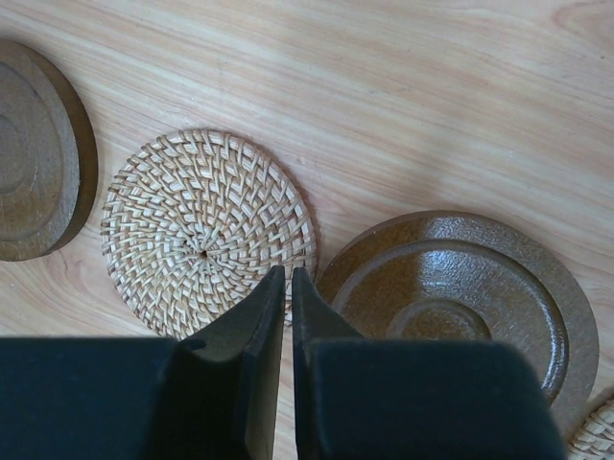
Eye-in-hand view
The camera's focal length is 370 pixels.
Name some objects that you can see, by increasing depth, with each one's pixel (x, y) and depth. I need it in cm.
- brown wooden coaster: [435, 274]; 14.1 cm
- woven rattan coaster: [193, 220]; 16.5 cm
- brown wooden coaster: [49, 169]; 17.5 cm

